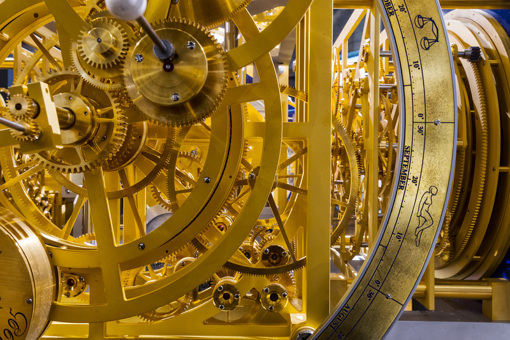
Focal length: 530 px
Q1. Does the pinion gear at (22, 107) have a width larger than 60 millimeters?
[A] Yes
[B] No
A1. B

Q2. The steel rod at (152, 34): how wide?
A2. 6 millimeters

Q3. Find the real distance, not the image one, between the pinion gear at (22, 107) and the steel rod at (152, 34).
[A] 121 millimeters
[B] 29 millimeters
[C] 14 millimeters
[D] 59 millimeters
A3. A

